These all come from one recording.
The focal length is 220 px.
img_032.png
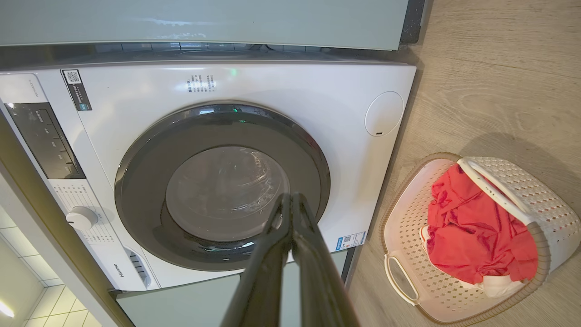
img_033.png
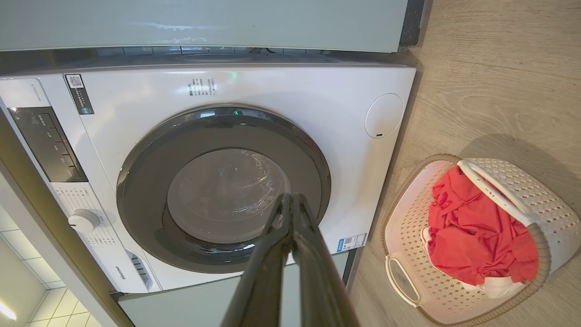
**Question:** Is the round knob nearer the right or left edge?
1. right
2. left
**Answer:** 2

